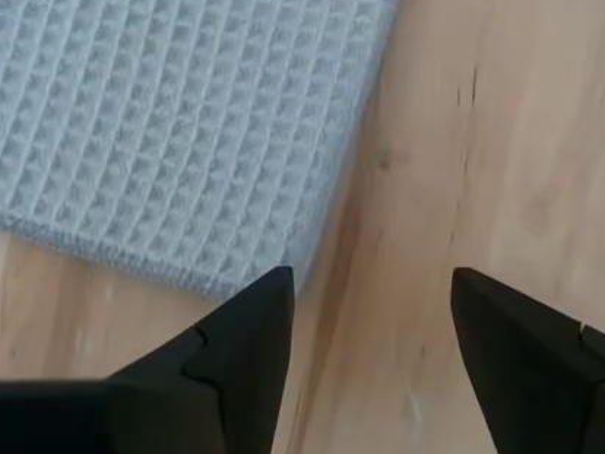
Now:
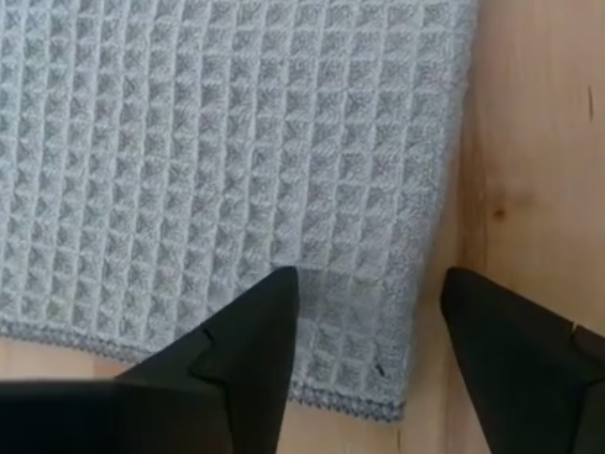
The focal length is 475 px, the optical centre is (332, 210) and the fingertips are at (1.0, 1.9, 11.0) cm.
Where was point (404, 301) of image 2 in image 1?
[315, 216]
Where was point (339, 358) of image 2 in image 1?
[250, 259]
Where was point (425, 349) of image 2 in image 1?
[319, 257]
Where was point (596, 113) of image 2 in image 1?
[462, 102]
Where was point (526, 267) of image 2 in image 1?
[398, 207]
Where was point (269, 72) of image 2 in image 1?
[233, 26]
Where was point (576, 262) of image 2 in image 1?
[433, 207]
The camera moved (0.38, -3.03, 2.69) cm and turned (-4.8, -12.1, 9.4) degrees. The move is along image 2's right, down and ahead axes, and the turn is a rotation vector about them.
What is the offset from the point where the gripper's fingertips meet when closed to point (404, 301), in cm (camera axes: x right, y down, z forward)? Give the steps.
In image 1: (315, 216)
Lens distortion: small
Without the rotation = (315, 216) rotated by (4.8, 12.1, -9.4) degrees = (414, 170)
Parallax in y = 170 − 301 = -131 px
Pixels from centre = 170 − 210 = -40 px
Depth = (focal length × move down − pixels from centre × move ahead) ÷ parallax = (475 × (-3.03) − (-40) × 2.69) ÷ (-131) = (-1439.25 − (-107.6)) ÷ (-131) = -1331.65 ÷ (-131) = 10.2 cm
Right of the camera = (x − centre x) × depth ÷ focal length = (404 − 332) × 10.2 ÷ 475 = 1.5 cm
Down from the camera = (y − centre y) × depth ÷ focal length = (301 − 210) × 10.2 ÷ 475 = 2.0 cm
From the fingertips = (right, down, depth) − fingertips = (1.5, 2.0, 10.2) − (1.0, 1.9, 11.0) = (0.5, 0.1, -0.8) cm
Would closing now pinch that exact spot? yes
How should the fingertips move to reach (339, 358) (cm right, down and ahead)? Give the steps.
In image 1: (250, 259)
Lens distortion: small
Without the rotation = (250, 259) rotated by (4.8, 12.1, -9.4) degrees = (357, 223)
Parallax in y = 223 − 358 = -135 px
Pixels from centre = 223 − 210 = 13 px
Depth = (focal length × move down − pixels from centre × move ahead) ÷ parallax = (475 × (-3.03) − 13 × 2.69) ÷ (-135) = (-1439.25 − 34.97) ÷ (-135) = -1474.22 ÷ (-135) = 10.9 cm
Right of the camera = (x − centre x) × depth ÷ focal length = (339 − 332) × 10.9 ÷ 475 = 0.2 cm
Down from the camera = (y − centre y) × depth ÷ focal length = (358 − 210) × 10.9 ÷ 475 = 3.4 cm
From the fingertips = (right, down, depth) − fingertips = (0.2, 3.4, 10.9) − (1.0, 1.9, 11.0) = (-0.8, 1.5, -0.1) cm
Would closing now pinch that exact spot? maybe
